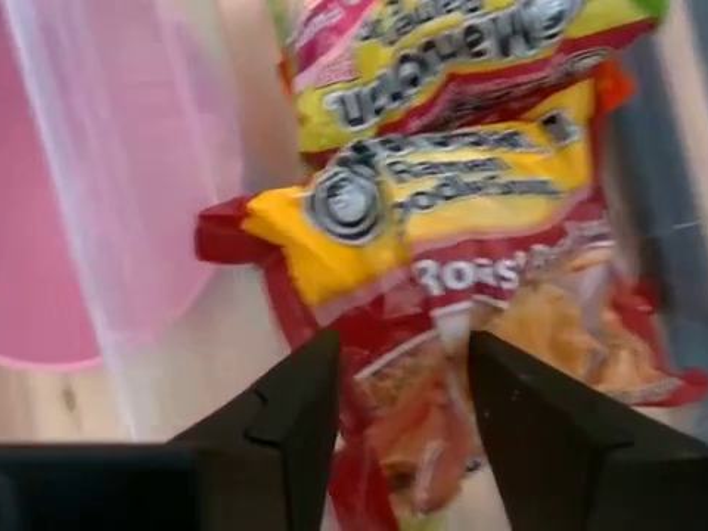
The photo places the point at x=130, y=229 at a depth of 240 millimeters.
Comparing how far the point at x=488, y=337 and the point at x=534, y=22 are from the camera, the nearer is the point at x=488, y=337.
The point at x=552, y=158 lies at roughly 129 millimeters from the camera.
